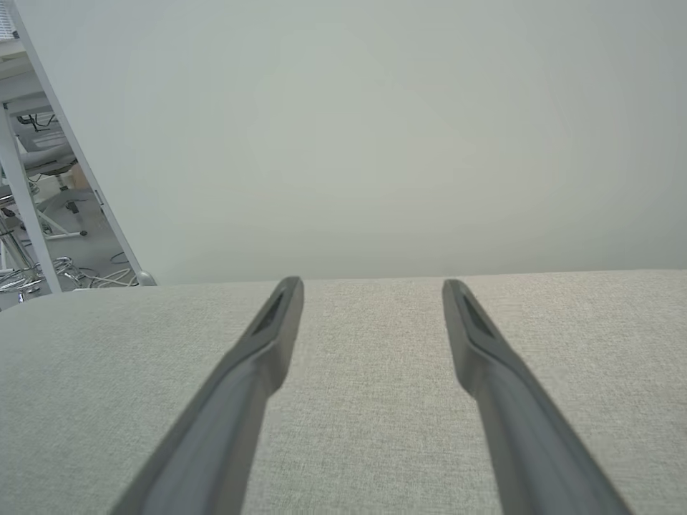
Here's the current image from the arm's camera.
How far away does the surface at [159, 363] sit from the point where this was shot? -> 35.7 centimetres
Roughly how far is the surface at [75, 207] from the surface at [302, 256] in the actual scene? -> 267.4 centimetres
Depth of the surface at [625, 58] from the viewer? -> 41.7 centimetres
